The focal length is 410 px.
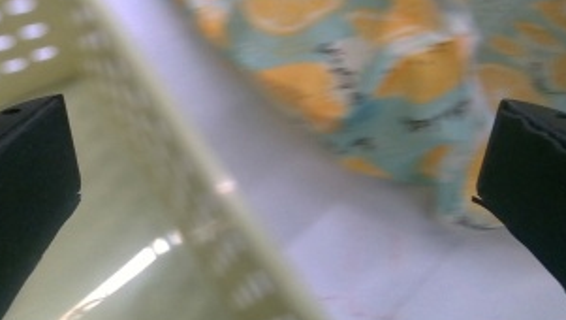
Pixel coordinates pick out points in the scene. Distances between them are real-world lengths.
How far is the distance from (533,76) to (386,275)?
0.175 metres

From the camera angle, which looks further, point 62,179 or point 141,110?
point 141,110

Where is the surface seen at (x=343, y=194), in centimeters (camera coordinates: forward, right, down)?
(22.0, 3.1, 1.8)

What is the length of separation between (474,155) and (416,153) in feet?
0.080

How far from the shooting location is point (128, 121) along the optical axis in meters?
0.175

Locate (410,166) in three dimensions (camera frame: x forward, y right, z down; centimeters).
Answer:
(20.2, 6.1, 0.3)

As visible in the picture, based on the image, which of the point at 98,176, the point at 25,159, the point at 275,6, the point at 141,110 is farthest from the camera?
the point at 275,6

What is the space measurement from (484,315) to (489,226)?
1.71 inches

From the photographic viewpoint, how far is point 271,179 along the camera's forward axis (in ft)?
0.701

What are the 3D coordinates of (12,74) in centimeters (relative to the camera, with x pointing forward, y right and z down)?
(18.5, -13.1, -4.1)

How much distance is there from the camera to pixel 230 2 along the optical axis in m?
0.228

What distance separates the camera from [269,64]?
0.207 meters

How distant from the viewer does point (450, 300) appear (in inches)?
8.22

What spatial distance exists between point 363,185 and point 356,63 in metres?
0.067

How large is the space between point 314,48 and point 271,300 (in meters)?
0.126

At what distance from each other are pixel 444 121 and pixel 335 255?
0.081m

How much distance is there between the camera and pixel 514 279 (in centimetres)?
22.1

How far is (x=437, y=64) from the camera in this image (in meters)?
0.174

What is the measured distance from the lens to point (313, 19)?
0.685 ft

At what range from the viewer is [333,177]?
0.730 ft

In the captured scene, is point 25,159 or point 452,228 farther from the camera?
point 452,228

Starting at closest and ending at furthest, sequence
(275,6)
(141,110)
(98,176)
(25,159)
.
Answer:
(25,159) → (141,110) → (98,176) → (275,6)

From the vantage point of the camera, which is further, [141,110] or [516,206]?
[141,110]
